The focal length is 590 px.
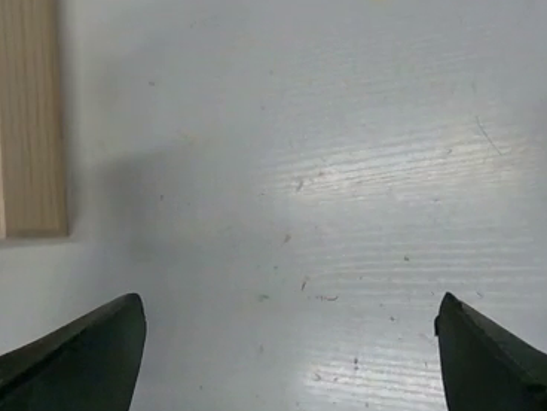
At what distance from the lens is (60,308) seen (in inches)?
18.12

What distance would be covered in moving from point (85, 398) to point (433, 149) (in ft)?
0.696

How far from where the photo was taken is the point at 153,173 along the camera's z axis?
397mm

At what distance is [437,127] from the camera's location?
0.278 m

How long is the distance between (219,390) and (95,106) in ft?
0.723

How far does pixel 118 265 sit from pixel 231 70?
0.531ft

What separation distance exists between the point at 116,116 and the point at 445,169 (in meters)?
0.243

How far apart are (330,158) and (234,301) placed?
0.352ft

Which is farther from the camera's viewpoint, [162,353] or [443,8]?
[162,353]

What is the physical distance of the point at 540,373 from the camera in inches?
3.58

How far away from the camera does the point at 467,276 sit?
26.8 centimetres

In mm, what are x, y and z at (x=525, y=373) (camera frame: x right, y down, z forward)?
(41, 27, 91)

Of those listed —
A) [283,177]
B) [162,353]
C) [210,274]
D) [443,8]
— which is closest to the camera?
[443,8]

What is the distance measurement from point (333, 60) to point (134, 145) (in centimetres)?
16.3

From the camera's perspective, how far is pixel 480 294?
265mm

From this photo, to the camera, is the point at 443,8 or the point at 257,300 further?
the point at 257,300

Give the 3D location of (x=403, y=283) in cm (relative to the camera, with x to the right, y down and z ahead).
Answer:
(6.5, 3.9, 28.8)

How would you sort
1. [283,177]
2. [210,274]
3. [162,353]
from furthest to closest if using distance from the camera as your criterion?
[162,353], [210,274], [283,177]

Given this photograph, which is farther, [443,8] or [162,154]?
[162,154]

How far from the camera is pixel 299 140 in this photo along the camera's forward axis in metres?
0.327

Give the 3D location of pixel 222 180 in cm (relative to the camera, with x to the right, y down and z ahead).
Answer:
(-3.1, -1.4, 36.1)

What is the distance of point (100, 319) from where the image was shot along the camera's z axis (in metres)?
0.125

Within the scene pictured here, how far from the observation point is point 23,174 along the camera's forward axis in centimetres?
42.6
